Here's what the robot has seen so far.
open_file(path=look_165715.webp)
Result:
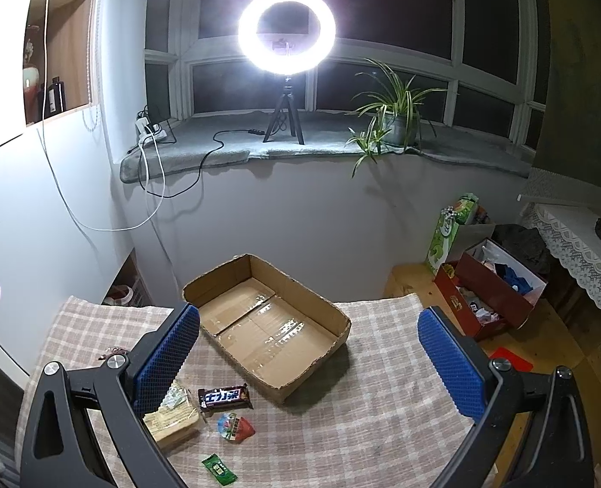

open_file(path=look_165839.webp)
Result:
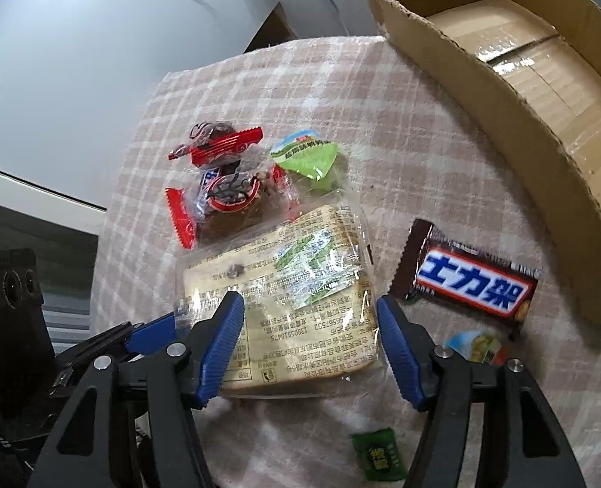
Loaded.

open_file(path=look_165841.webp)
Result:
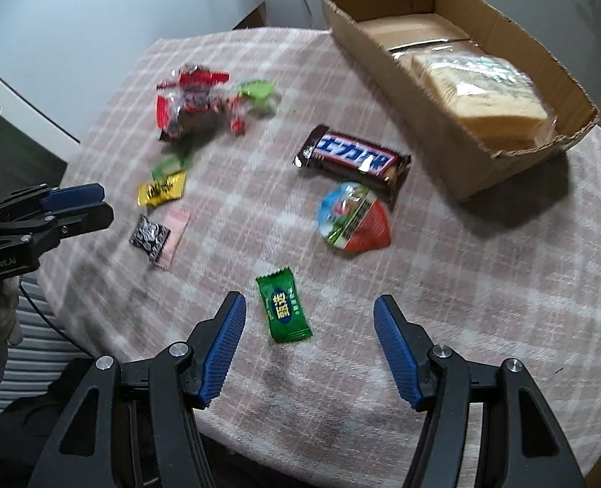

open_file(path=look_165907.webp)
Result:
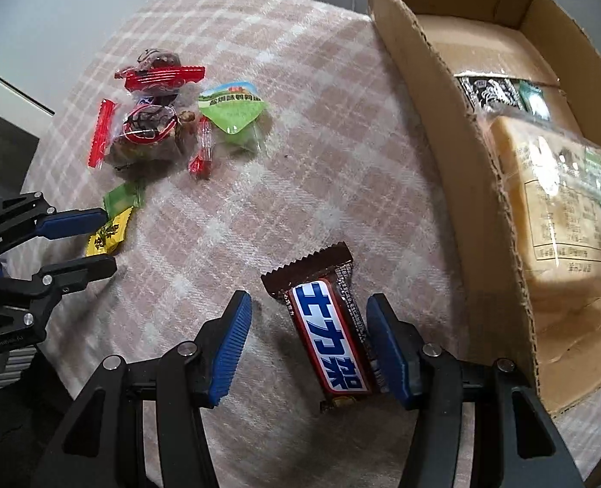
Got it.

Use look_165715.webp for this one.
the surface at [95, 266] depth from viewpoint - 59 centimeters
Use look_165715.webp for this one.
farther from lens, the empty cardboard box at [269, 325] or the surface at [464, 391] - the empty cardboard box at [269, 325]
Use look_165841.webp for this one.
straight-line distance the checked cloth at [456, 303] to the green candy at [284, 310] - 11 centimeters
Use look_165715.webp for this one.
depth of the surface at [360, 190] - 78 centimeters
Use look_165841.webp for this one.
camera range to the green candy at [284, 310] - 16 centimeters
